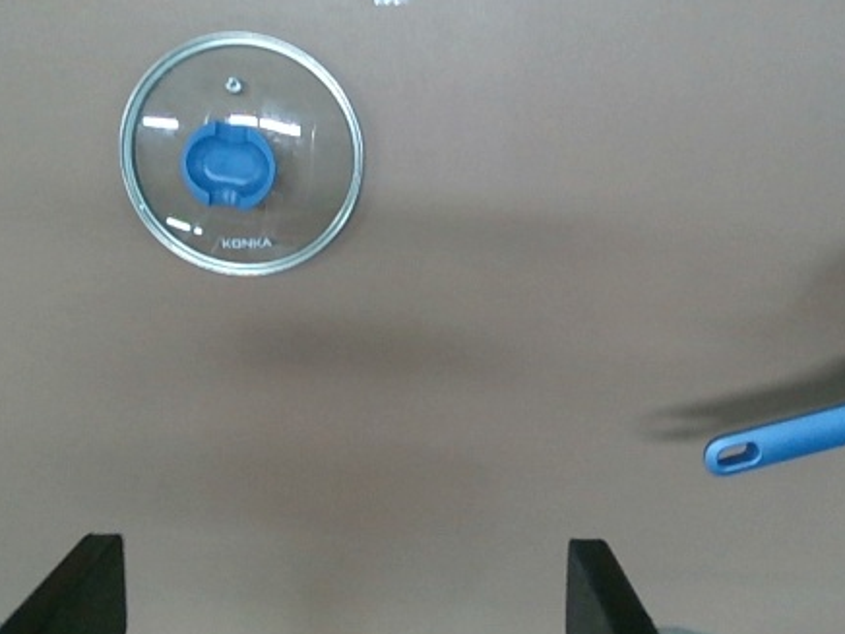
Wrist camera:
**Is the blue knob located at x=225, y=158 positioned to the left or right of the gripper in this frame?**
left

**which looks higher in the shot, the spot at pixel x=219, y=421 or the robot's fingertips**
the spot at pixel x=219, y=421

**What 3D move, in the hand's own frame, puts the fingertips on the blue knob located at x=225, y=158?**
left by 10.2 centimeters, up by 10.5 centimeters and forward by 33.5 centimeters

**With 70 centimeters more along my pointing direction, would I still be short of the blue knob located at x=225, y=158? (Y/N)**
N

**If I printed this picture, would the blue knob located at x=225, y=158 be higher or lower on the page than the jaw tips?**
higher

